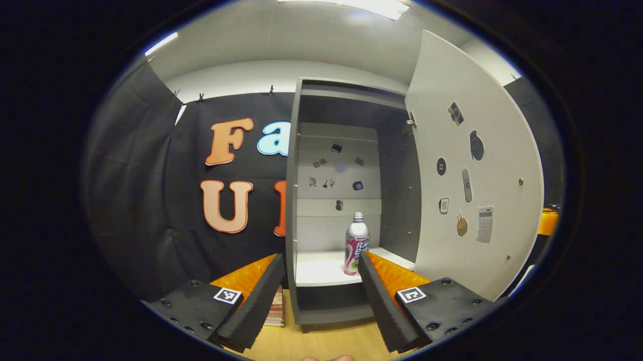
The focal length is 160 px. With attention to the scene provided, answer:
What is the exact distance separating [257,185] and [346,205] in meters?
0.425

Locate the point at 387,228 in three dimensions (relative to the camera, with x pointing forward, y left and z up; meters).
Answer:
(0.564, -0.261, -0.210)

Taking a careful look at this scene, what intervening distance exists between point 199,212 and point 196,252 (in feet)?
0.979

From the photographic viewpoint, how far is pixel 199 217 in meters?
0.675

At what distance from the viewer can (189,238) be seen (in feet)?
2.098

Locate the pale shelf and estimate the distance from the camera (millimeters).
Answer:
(322, 268), 400 millimeters

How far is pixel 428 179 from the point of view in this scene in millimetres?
351

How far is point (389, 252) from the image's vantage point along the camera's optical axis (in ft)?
1.654

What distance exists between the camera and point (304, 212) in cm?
59.9

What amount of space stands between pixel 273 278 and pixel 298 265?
0.376m

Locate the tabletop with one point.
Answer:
[311,340]

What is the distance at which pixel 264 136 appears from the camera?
30.74 inches

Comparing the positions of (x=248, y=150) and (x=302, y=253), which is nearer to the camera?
(x=302, y=253)

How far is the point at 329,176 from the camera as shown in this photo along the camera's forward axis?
631 millimetres

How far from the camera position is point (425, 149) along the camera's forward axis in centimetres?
35.8

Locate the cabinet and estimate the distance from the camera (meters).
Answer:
(352,200), 0.620 meters

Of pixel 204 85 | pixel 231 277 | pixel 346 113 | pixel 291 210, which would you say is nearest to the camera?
pixel 231 277

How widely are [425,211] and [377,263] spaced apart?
0.328m

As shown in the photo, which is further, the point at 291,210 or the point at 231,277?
the point at 291,210

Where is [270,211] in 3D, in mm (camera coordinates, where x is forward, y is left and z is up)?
(713, 237, -159)
